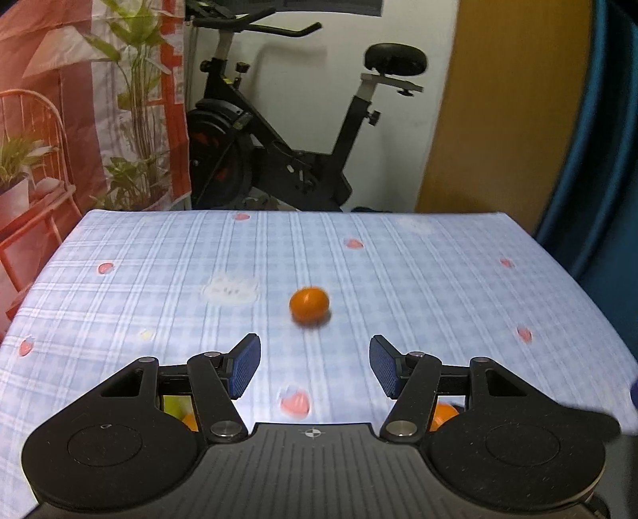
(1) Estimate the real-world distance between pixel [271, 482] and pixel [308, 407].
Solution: Looks like 20.3 centimetres.
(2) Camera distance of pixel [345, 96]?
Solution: Pixel [345, 96] sits about 109.6 centimetres away.
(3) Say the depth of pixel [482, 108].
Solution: Roughly 47.8 centimetres from the viewpoint.
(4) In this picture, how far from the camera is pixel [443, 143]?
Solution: Depth: 56.1 centimetres.
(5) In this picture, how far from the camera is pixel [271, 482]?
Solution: I'd say 4.1 centimetres.
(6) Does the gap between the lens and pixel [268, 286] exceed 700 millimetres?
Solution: No.
